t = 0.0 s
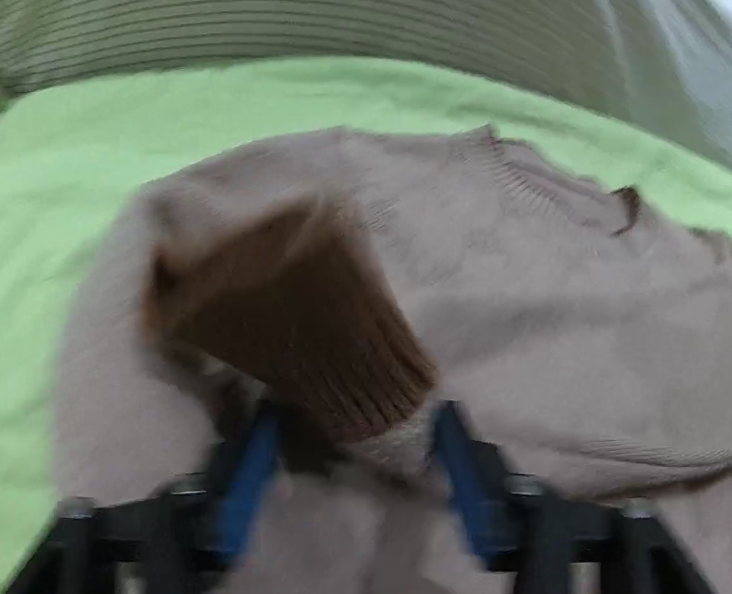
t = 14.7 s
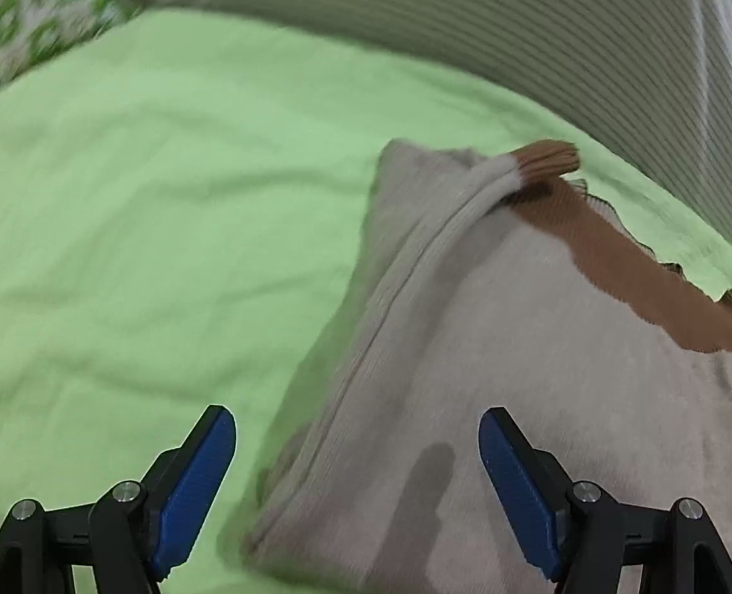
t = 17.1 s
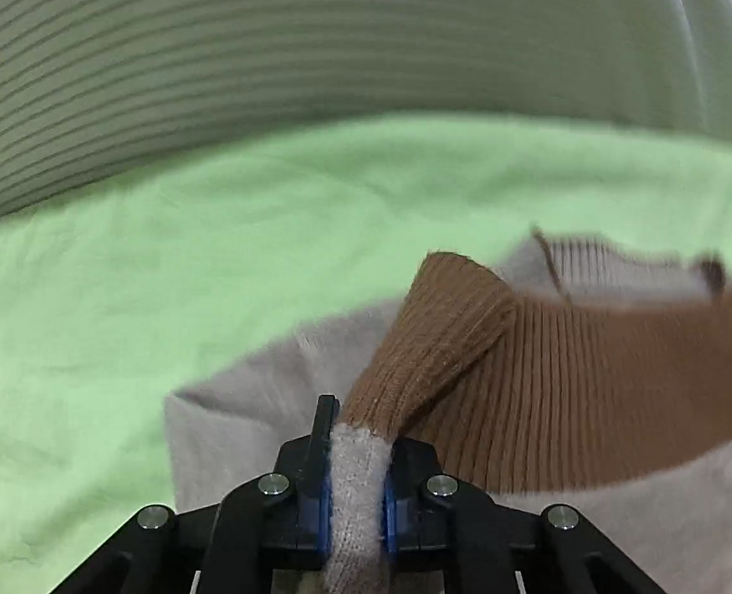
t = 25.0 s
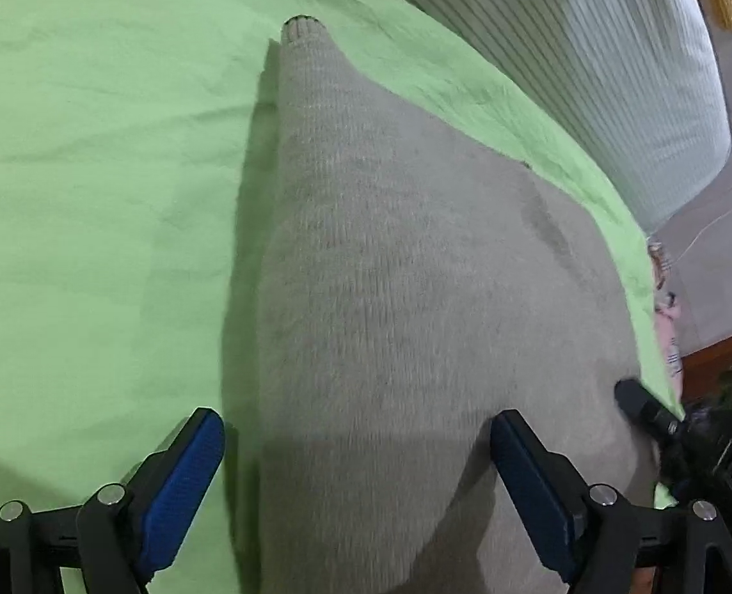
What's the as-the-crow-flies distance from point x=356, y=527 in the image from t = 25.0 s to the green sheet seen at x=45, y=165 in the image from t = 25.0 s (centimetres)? Looks like 15.5 cm.
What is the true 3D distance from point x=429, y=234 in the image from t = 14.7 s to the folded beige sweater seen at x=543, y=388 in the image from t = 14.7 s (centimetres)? Looks like 9.2 cm.
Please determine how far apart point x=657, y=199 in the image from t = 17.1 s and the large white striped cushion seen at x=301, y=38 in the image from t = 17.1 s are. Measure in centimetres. They're about 25.8 cm apart.
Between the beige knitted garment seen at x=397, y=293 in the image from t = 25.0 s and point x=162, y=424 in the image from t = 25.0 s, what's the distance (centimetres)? About 8.5 cm apart.
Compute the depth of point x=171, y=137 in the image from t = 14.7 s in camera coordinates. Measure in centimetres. About 21.9 cm.
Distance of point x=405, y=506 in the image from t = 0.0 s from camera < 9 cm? No.
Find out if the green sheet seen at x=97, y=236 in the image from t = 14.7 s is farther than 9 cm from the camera Yes.
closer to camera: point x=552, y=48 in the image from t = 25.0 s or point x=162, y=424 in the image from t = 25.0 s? Going with point x=162, y=424 in the image from t = 25.0 s.
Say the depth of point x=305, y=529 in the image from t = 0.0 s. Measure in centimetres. 11.2 cm, roughly.
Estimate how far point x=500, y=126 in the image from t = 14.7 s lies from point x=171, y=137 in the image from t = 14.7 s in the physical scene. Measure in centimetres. My estimate is 27.1 cm.
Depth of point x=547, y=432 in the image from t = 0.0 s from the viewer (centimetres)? I'd estimate 14.5 cm.
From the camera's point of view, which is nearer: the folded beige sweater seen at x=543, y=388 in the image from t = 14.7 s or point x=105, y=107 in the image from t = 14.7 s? The folded beige sweater seen at x=543, y=388 in the image from t = 14.7 s.
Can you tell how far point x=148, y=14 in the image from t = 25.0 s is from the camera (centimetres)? Maybe 12.9 cm.
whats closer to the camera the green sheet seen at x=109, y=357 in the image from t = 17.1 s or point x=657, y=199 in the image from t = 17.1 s The green sheet seen at x=109, y=357 in the image from t = 17.1 s sits closer.
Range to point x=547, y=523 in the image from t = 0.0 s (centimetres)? Close to 6.0 cm.
